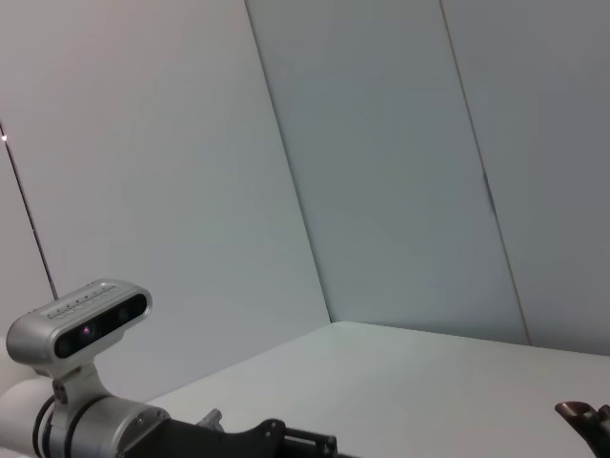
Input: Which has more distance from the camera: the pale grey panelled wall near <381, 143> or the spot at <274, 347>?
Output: The spot at <274, 347> is further.
